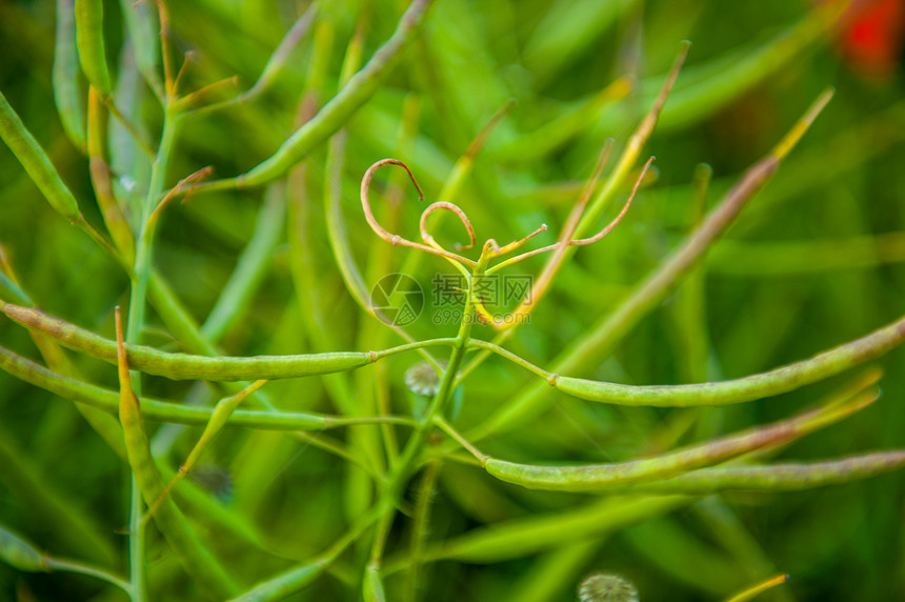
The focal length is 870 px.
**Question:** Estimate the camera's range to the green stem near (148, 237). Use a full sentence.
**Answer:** Along the camera's viewing axis, the green stem near (148, 237) is 0.17 metres out.

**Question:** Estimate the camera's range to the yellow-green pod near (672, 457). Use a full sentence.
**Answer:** Along the camera's viewing axis, the yellow-green pod near (672, 457) is 0.14 metres out.

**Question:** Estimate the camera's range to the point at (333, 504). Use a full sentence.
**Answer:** Along the camera's viewing axis, the point at (333, 504) is 0.25 metres out.

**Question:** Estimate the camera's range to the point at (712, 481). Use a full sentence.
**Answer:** Along the camera's viewing axis, the point at (712, 481) is 0.16 metres out.

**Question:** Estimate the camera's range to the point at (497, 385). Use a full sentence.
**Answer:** Along the camera's viewing axis, the point at (497, 385) is 0.24 metres out.

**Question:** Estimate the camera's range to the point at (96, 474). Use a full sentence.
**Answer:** Along the camera's viewing axis, the point at (96, 474) is 0.24 metres out.

